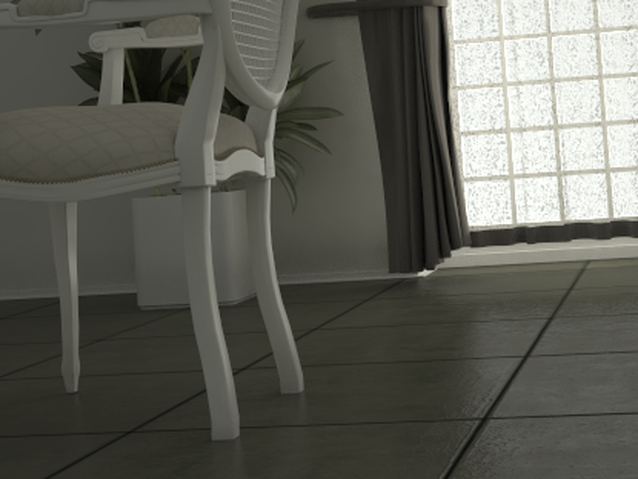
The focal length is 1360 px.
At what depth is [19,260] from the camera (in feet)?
16.9

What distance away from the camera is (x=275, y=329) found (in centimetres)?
264

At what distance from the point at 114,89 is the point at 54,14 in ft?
1.89

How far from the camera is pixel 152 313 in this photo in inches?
168

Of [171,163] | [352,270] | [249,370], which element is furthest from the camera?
[352,270]

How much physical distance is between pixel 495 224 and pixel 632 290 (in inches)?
33.8

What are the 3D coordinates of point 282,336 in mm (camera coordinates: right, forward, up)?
(-68, 2641, -183)

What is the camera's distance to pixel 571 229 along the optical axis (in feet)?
15.0

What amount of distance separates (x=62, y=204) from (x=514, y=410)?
106 centimetres

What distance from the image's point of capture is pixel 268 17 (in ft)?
8.21

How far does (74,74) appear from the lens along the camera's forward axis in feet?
16.5

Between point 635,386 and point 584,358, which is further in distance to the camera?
point 584,358

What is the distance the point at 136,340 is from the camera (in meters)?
3.67

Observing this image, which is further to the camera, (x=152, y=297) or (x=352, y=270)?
(x=352, y=270)

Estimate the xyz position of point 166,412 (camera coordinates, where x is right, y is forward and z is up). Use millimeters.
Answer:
(-275, 2580, -312)

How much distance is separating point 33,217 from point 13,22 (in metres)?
2.95

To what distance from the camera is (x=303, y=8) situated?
4.80 metres

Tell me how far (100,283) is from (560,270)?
168cm

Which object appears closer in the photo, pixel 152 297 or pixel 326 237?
pixel 152 297

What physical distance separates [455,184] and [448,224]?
151 mm

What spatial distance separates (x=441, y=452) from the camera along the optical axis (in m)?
2.05

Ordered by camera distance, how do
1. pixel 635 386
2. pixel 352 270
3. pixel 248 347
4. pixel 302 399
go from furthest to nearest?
pixel 352 270 > pixel 248 347 > pixel 302 399 > pixel 635 386

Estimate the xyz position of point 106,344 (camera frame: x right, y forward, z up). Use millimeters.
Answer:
(-542, 3624, -265)
